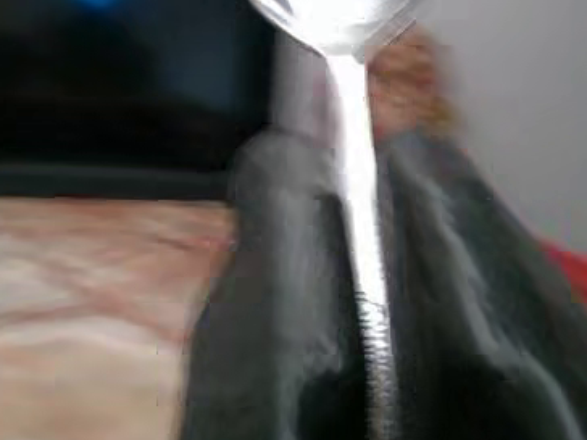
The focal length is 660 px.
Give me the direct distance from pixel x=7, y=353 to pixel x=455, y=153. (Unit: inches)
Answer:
18.5
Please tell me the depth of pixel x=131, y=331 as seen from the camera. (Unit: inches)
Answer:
21.0
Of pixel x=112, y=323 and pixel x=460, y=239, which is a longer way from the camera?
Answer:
pixel x=112, y=323
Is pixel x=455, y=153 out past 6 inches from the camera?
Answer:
no
